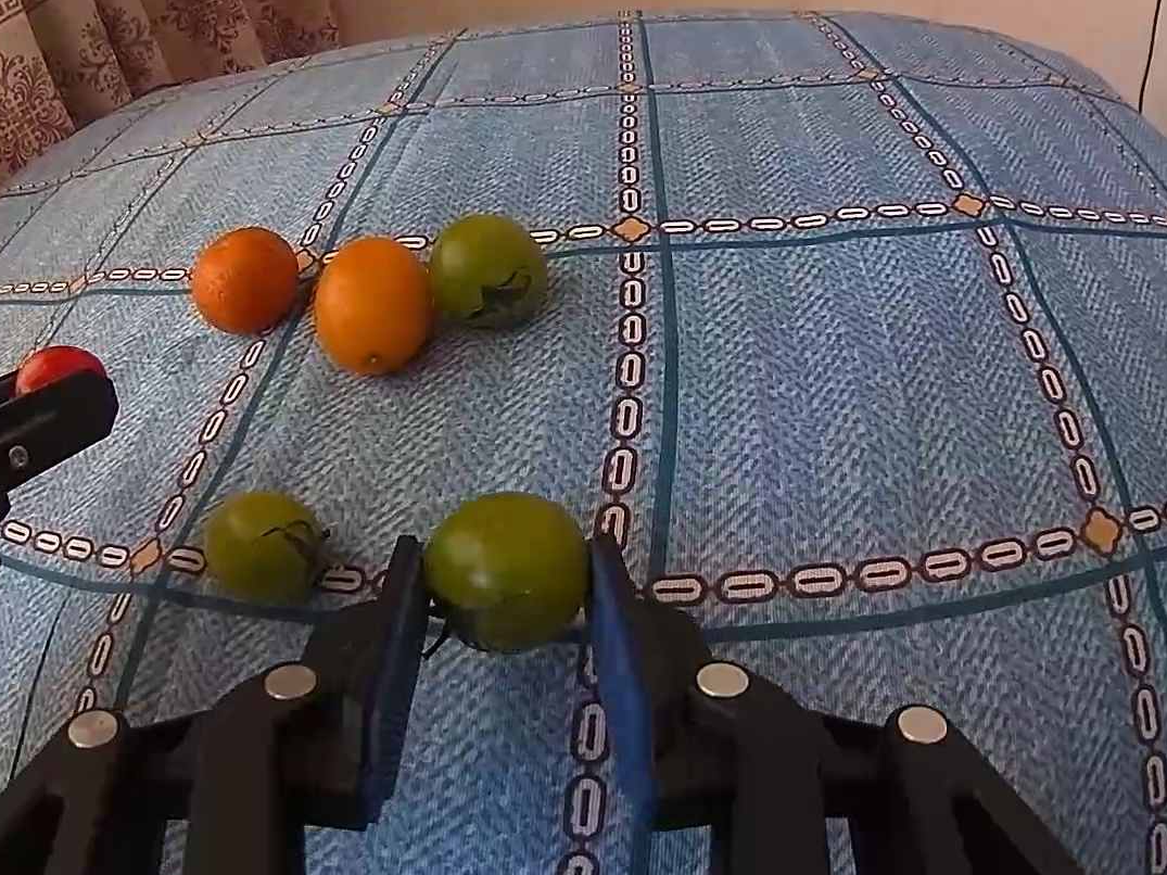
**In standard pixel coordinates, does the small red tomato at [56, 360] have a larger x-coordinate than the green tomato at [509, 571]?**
No

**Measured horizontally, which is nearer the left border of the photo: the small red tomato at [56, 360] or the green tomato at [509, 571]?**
The small red tomato

